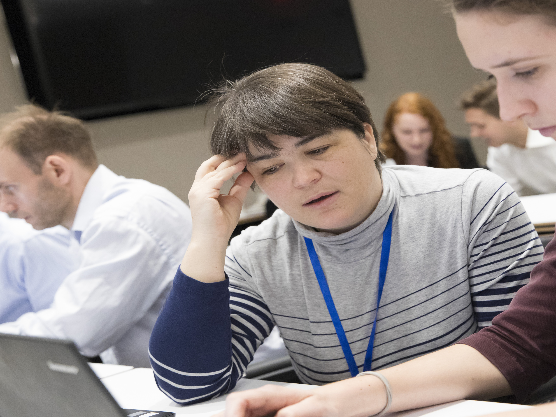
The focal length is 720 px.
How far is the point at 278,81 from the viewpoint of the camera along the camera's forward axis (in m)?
1.38

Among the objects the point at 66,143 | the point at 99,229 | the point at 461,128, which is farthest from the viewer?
the point at 461,128

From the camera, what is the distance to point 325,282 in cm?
140

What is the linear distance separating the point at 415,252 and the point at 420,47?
432 centimetres

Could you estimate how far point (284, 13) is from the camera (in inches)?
187

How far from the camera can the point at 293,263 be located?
1.45 m

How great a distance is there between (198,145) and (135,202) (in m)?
2.34

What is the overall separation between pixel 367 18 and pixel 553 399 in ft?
13.0

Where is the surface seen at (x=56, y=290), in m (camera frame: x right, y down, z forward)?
(-0.78, 0.29, 2.55)

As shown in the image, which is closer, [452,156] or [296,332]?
[296,332]

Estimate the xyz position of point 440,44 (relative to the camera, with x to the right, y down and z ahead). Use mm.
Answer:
(1256, -1263, 5533)

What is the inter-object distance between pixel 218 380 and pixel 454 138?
3.56m

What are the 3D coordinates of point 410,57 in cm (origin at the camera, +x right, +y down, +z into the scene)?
(99, -113, 537)

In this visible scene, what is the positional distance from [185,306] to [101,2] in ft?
10.9

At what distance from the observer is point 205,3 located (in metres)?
4.49

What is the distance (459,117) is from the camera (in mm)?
5624

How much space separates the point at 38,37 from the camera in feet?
13.1

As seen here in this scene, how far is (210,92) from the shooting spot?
1.56m

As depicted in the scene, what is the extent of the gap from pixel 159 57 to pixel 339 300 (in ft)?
10.6

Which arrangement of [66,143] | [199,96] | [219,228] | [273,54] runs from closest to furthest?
[219,228], [66,143], [199,96], [273,54]

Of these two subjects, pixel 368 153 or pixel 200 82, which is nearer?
pixel 368 153

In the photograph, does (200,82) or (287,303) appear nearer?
(287,303)

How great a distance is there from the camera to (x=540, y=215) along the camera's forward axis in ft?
8.24
